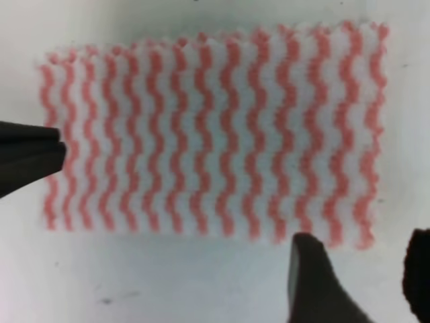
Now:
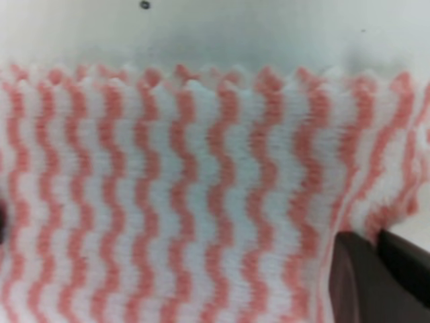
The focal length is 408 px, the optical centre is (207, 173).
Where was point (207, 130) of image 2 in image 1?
[218, 72]
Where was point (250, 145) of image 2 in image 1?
[248, 79]
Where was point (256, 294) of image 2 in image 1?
[254, 182]
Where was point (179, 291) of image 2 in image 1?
[202, 185]
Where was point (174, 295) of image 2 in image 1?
[198, 189]
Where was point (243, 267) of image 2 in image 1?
[245, 165]
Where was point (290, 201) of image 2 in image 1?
[275, 114]
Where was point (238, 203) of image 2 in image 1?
[240, 120]
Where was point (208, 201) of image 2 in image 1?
[220, 121]
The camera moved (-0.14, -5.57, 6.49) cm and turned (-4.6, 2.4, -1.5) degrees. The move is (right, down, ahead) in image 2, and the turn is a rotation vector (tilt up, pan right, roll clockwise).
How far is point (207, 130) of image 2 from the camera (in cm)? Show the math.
Same point in image 1: (218, 72)
Lens distortion: small
Without the rotation = (218, 72) rotated by (4.6, -2.4, 1.5) degrees = (204, 37)
Parallax in y = 37 − 130 = -93 px
Pixels from centre = 37 − 173 = -136 px
Depth = (focal length × move down − pixels from centre × move ahead) / parallax = (408 × (-5.57) − (-136) × 6.49) / (-93) = (-2272.56 − (-882.64)) / (-93) = -1389.92 / (-93) = 14.9 cm
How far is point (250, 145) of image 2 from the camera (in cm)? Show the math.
Same point in image 1: (248, 79)
Lens distortion: small
Without the rotation = (248, 79) rotated by (4.6, -2.4, 1.5) degrees = (234, 45)
Parallax in y = 45 − 145 = -100 px
Pixels from centre = 45 − 173 = -128 px
Depth = (focal length × move down − pixels from centre × move ahead) / parallax = (408 × (-5.57) − (-128) × 6.49) / (-100) = (-2272.56 − (-830.72)) / (-100) = -1441.84 / (-100) = 14.4 cm
